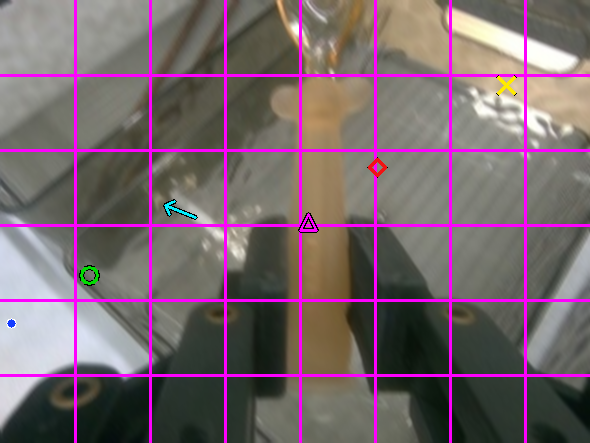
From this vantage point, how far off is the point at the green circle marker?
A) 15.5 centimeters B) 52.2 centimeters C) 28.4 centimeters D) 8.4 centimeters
A
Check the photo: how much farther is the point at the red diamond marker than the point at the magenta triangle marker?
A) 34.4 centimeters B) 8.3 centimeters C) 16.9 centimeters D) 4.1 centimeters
C
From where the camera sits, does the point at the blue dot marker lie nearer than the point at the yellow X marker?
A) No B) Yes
B
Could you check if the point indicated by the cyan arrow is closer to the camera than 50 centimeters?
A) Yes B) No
A
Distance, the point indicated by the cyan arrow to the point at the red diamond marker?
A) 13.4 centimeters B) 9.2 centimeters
A
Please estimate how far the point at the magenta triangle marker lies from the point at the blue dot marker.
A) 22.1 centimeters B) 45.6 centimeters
A
